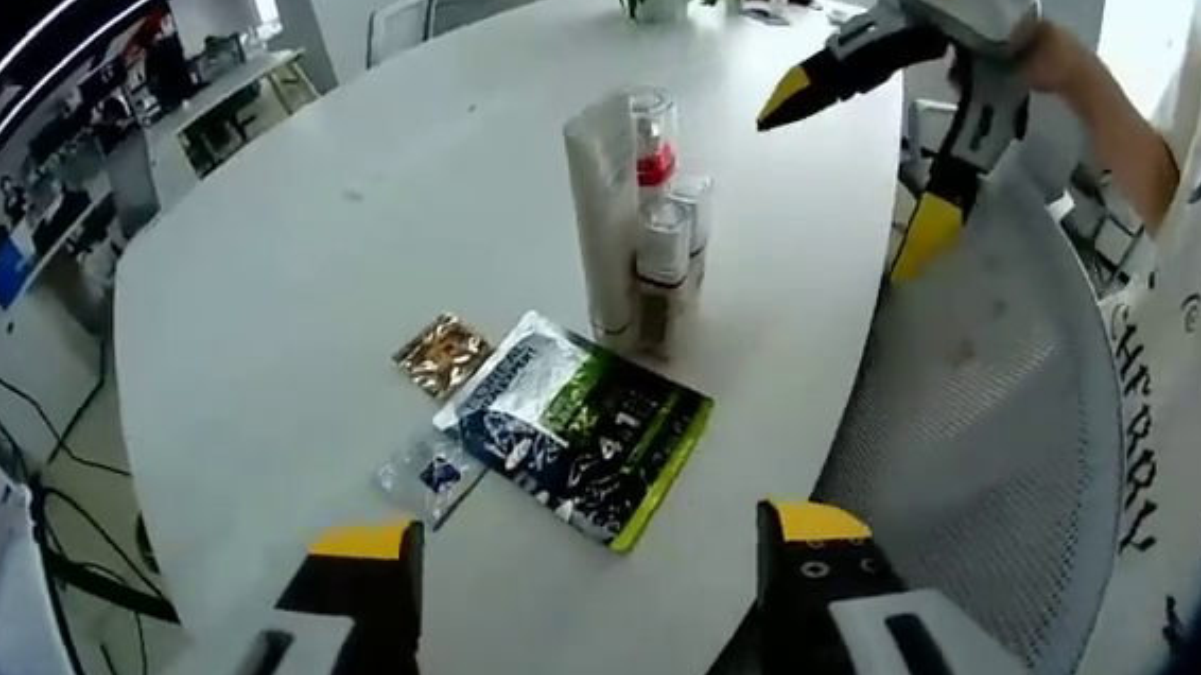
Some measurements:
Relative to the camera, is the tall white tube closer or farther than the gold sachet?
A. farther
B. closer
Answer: B
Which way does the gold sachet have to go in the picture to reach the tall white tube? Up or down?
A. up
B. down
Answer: A
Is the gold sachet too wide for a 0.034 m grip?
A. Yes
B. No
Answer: A
